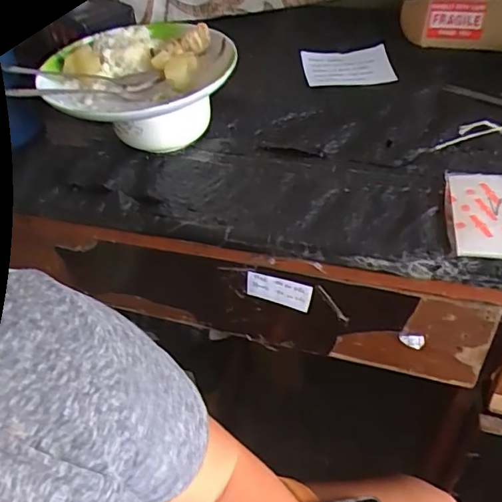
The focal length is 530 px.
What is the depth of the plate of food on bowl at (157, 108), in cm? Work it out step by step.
Edge pixels: (35, 78), (229, 78)
Real size ≈ 22.5 cm
Apparent size = 229 - 35 = 194 px
Depth = focal length * real size / apparent size = 530 * 22.5 / 194 = 61.5 cm
